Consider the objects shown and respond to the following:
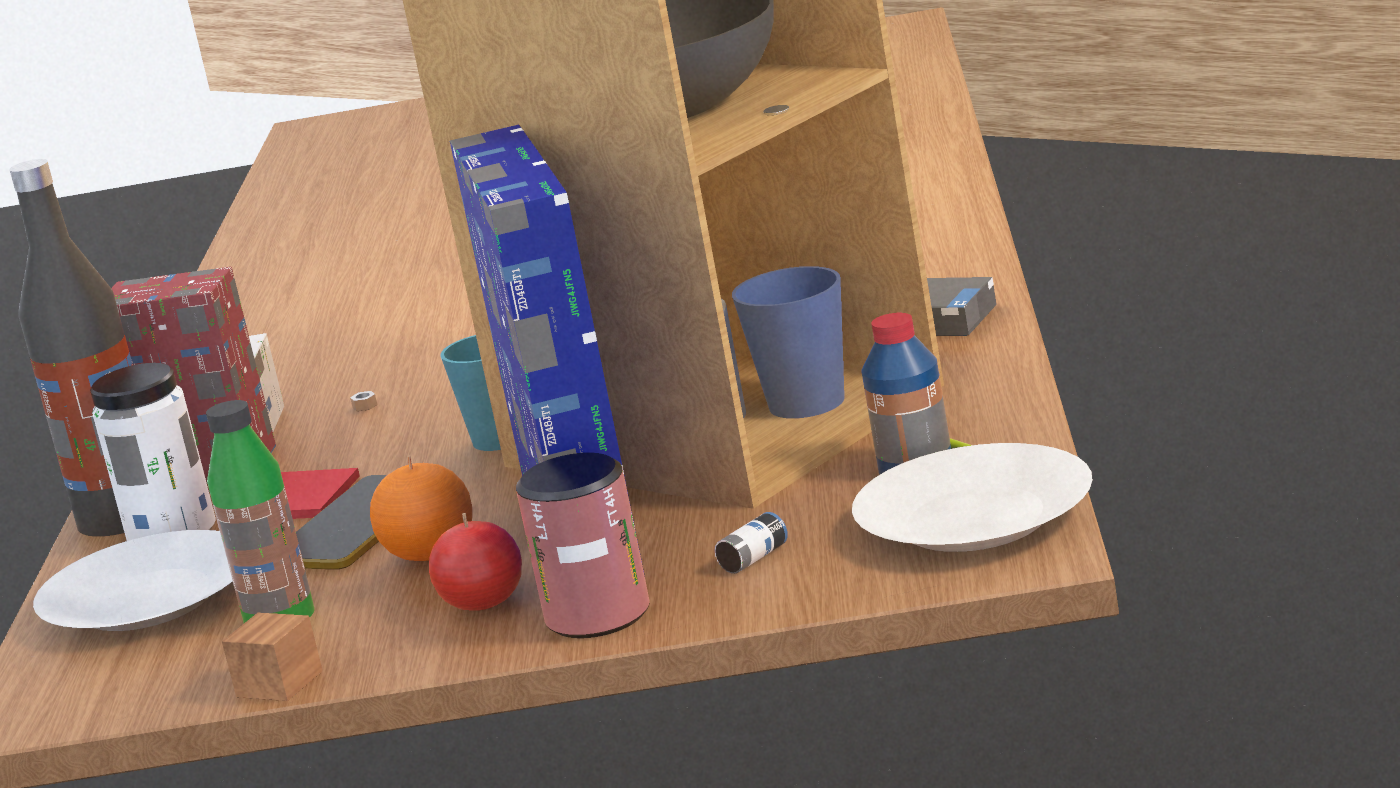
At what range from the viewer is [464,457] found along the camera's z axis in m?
2.384

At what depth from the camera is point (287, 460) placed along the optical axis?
2450mm

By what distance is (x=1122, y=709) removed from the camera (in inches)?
144.80

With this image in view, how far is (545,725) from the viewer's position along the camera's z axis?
3923mm

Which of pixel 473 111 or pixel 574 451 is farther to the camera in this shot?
pixel 473 111

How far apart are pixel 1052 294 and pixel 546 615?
3.189 metres

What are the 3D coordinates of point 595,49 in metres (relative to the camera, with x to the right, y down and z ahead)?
(-0.074, -0.245, 2.102)

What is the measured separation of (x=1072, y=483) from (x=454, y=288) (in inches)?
35.14

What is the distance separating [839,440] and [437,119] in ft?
1.284

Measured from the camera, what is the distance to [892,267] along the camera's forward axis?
7.613ft

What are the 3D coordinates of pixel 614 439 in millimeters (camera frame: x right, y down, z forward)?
(-60, 32, 2059)

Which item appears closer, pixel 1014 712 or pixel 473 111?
pixel 473 111

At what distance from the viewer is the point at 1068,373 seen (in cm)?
476.4

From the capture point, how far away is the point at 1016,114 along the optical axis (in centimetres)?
600.6

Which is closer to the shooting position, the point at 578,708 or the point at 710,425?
the point at 710,425

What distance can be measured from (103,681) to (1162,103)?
3.971 metres

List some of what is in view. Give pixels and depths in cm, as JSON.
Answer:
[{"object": "bottle", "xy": [254, 517], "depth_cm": 209.5}]

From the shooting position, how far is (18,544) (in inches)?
192.58
